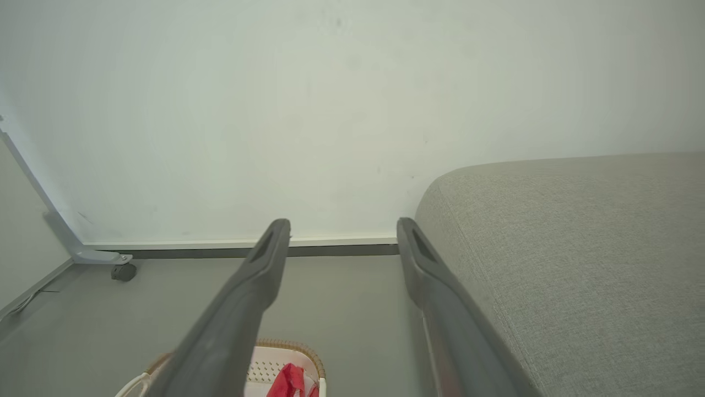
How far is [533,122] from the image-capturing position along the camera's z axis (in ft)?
1.883

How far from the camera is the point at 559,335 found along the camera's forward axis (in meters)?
0.214

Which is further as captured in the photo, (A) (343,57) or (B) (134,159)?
(B) (134,159)

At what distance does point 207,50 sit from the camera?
552 mm

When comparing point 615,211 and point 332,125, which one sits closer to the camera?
point 615,211

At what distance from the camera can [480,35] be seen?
0.501 meters

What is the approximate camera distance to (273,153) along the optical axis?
0.659 m

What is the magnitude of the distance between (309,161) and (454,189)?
14.38 inches

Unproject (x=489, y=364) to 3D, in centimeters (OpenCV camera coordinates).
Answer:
(3.0, 3.2, 5.8)

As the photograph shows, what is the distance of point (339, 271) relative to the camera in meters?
0.768

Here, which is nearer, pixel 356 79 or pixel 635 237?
pixel 635 237

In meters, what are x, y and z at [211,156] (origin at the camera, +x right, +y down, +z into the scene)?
(-0.358, -0.163, 0.674)

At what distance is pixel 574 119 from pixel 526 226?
432 millimetres

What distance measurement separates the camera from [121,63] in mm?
574

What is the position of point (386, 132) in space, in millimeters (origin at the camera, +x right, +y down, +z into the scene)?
(78, -201, 612)

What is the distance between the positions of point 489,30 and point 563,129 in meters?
0.271

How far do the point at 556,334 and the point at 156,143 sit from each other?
85.5cm

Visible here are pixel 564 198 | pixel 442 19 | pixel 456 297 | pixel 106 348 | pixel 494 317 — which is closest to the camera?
pixel 456 297

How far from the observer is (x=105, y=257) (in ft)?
2.567

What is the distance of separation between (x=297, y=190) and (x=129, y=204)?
1.704 ft

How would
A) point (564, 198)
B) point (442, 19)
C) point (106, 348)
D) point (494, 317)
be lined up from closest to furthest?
point (494, 317)
point (564, 198)
point (442, 19)
point (106, 348)

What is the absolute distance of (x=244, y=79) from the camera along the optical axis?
1.895 feet

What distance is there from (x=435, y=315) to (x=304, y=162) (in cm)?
63.1
